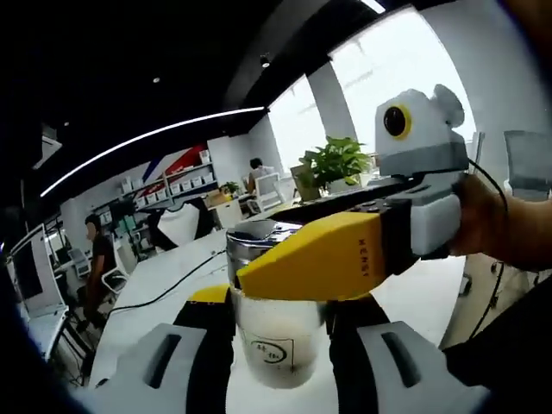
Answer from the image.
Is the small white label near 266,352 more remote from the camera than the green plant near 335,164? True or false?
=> false
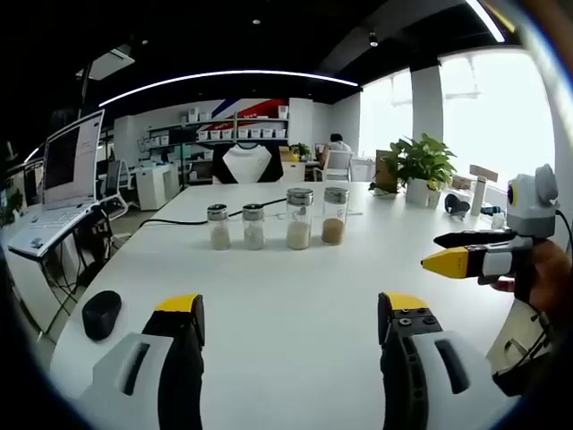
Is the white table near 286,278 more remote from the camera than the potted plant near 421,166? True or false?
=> false
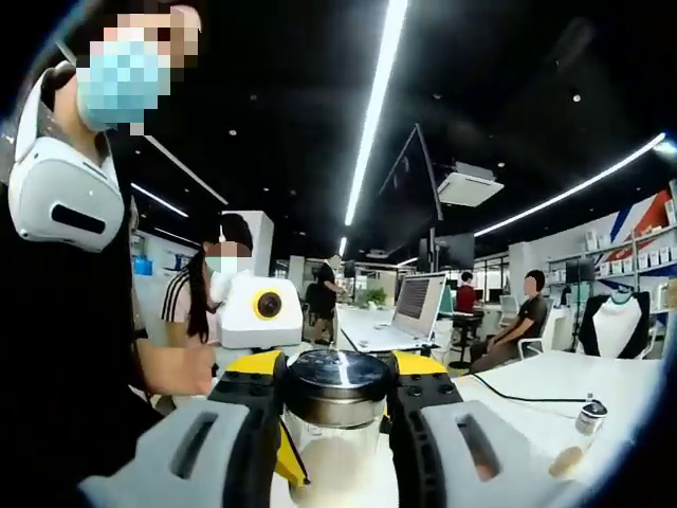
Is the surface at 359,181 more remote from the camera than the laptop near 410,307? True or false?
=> true
